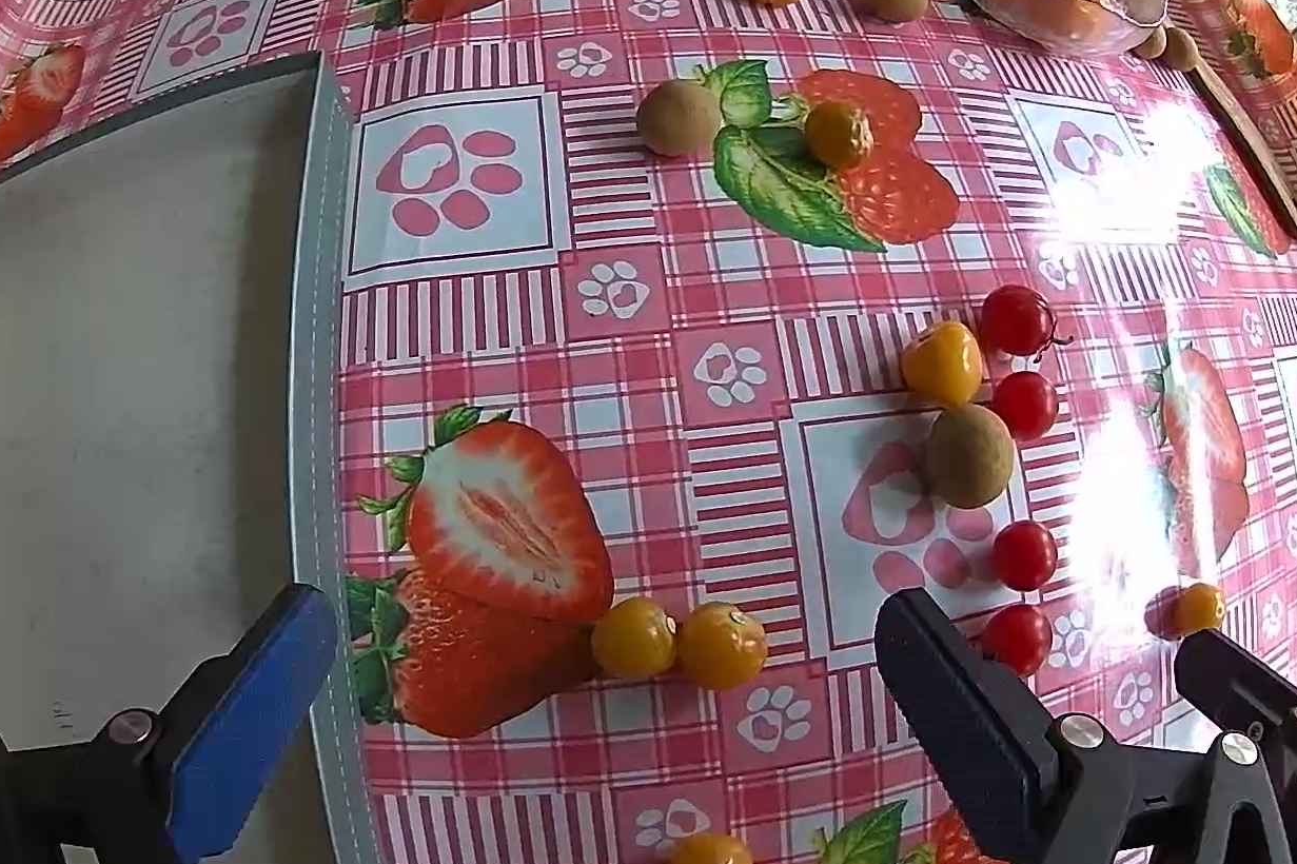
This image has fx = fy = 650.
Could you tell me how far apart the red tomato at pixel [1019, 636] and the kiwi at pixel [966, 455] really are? roughly 5.2 centimetres
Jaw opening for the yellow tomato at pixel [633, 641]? roughly 2.0 centimetres
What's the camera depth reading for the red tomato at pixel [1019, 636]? roughly 13.8 centimetres
